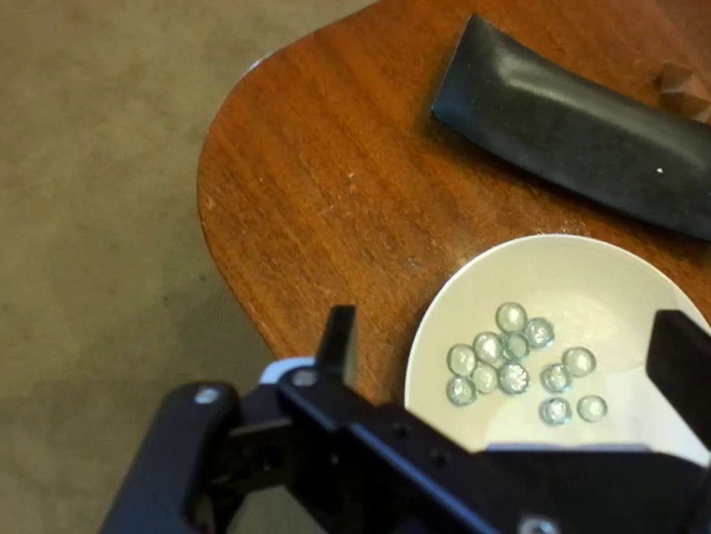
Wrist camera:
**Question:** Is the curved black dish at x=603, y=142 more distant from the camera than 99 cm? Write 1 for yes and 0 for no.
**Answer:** 0

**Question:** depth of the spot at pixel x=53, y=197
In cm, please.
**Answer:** 117.8 cm

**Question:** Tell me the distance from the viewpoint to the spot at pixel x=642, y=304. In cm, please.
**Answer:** 36.5 cm

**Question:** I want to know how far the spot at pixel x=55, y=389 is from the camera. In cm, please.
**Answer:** 106.8 cm

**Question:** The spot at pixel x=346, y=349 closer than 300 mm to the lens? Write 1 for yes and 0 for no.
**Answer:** 1

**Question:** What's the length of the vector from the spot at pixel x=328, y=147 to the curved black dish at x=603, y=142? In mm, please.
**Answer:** 207 mm

